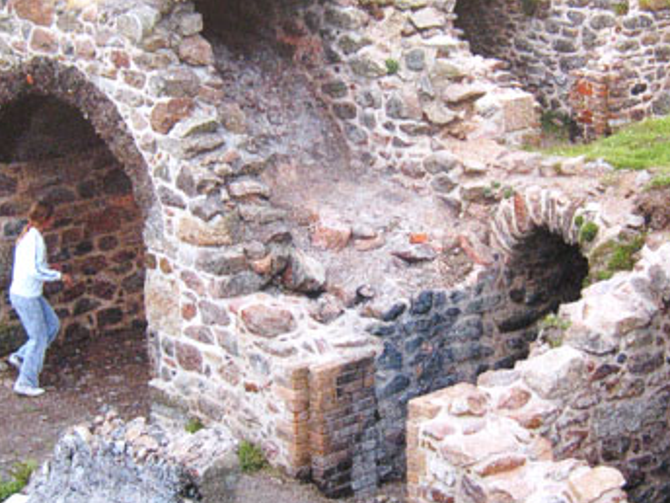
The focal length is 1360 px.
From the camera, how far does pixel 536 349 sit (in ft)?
30.3

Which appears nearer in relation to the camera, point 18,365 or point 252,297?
point 252,297

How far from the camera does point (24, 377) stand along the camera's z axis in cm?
1169

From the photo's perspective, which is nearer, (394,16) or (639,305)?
(639,305)

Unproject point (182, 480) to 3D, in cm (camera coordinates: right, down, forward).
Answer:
(-86, 129, 773)

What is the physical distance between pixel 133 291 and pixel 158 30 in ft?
12.0

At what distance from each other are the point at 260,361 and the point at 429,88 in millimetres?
3049

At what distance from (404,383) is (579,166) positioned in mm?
2184

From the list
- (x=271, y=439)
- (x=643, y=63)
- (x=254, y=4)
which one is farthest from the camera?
(x=643, y=63)

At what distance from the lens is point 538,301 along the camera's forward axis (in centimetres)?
1112

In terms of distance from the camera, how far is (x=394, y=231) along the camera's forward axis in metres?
11.0

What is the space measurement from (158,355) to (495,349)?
107 inches

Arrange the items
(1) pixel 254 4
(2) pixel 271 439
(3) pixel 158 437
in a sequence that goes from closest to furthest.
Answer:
(3) pixel 158 437, (2) pixel 271 439, (1) pixel 254 4

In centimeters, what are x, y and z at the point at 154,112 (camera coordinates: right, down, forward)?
(-136, -105, 1026)

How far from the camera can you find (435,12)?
12.0 m

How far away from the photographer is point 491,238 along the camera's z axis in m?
10.9

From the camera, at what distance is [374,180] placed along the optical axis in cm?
1170

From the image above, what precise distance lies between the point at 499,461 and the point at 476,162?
11.2 ft

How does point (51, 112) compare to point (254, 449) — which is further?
point (51, 112)

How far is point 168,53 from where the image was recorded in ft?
33.7

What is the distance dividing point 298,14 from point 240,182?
226 centimetres

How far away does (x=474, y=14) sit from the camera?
15927 mm

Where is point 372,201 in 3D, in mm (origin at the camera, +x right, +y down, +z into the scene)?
(319, -417, 11381)
